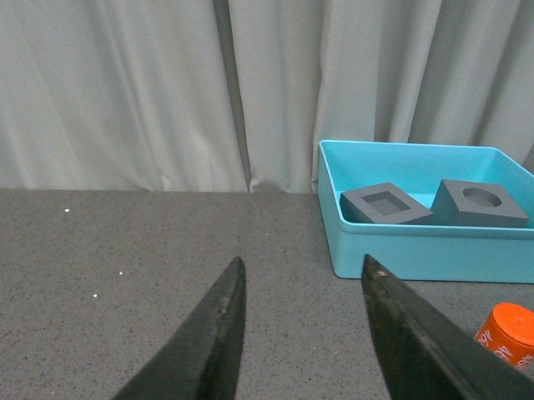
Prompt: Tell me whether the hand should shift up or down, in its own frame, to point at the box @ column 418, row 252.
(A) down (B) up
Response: (A) down

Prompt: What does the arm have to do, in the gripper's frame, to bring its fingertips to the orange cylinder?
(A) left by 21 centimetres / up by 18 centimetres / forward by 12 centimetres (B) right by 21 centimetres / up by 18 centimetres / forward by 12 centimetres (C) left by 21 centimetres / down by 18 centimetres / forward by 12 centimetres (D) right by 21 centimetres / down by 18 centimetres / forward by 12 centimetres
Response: (D) right by 21 centimetres / down by 18 centimetres / forward by 12 centimetres

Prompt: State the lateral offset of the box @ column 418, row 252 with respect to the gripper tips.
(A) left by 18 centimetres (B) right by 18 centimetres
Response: (B) right by 18 centimetres

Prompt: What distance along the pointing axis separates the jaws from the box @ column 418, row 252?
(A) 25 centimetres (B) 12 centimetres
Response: (A) 25 centimetres

